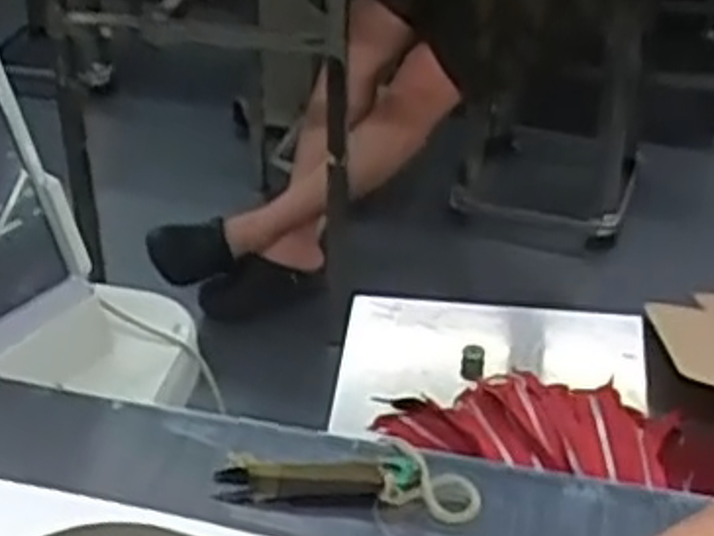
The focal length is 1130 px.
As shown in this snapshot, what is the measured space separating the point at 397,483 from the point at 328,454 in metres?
0.046

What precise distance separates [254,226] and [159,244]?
8.53 inches

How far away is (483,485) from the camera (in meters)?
0.576

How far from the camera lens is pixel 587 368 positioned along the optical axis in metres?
1.211

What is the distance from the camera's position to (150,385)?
0.860m

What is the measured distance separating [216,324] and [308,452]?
57.41 inches

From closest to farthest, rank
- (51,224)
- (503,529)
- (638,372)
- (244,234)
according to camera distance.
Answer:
(503,529), (51,224), (638,372), (244,234)

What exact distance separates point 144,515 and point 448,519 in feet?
0.501

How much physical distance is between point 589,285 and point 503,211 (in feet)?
0.791

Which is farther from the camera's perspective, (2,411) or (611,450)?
(611,450)

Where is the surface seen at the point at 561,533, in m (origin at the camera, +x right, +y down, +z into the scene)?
(0.102, 0.132, 0.562)

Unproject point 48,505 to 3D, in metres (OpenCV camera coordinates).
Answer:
(-0.160, 0.123, 0.577)

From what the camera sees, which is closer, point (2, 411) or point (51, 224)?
point (2, 411)

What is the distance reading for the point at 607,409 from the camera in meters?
0.946

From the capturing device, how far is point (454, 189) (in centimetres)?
229.1

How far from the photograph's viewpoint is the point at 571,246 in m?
2.301

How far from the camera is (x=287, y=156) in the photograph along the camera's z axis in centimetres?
265.9

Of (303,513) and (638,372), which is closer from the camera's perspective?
(303,513)

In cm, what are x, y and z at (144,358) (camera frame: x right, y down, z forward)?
(-16.6, 7.0, 87.1)

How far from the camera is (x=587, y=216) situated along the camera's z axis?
2.318 metres

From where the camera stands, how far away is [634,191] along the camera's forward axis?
229.7 cm

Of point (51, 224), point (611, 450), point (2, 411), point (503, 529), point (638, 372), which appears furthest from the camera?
point (638, 372)

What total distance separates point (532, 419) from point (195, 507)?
15.38 inches
